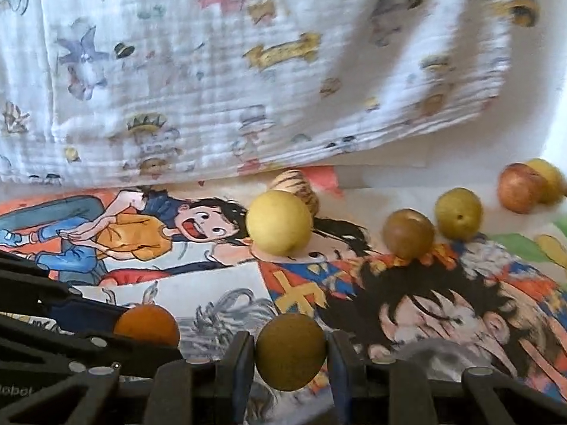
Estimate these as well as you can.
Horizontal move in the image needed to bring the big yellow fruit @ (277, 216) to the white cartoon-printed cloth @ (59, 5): left.
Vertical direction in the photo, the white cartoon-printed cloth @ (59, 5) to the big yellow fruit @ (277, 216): down.
